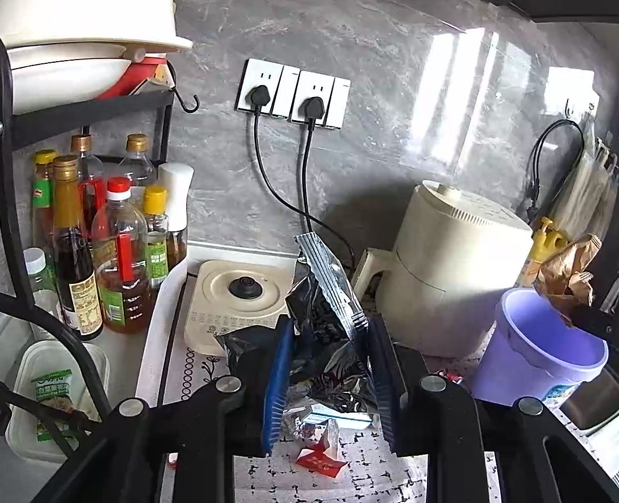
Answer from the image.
The depth of the crumpled silver foil bag at (329, 306) is 13.0 centimetres.
The vector from the crumpled silver foil bag at (329, 306) to the red packet at (319, 461) has a length of 26.6 centimetres.
Relative to the camera, the red packet at (319, 461) sits at a depth of 30.0 centimetres.
When the spot at pixel (304, 468) and the spot at pixel (417, 133) are compared by camera distance, the farther is the spot at pixel (417, 133).
The z-distance from the camera to the spot at pixel (470, 380) is 47.3 centimetres.
The spot at pixel (443, 32) lies at roughly 46.1 centimetres from the camera.
In this image, the depth of the spot at pixel (190, 0) is roughly 38.4 centimetres.
